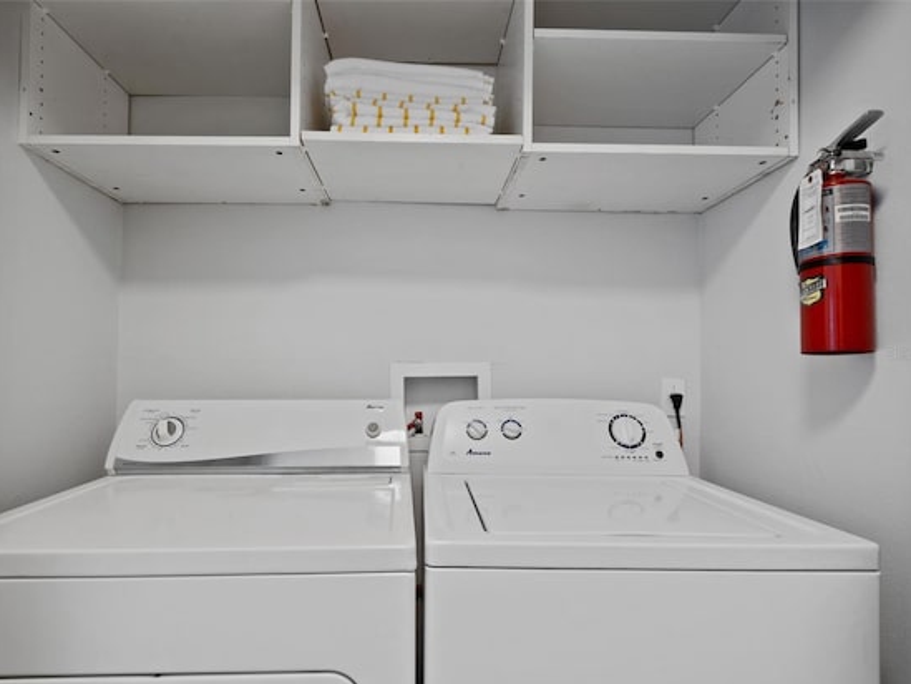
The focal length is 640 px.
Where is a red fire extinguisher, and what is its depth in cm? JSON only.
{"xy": [837, 246], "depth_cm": 113.3}
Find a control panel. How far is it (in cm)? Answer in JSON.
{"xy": [259, 434], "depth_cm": 150.1}
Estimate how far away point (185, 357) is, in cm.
176.0
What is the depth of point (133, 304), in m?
1.757
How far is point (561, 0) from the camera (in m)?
1.553
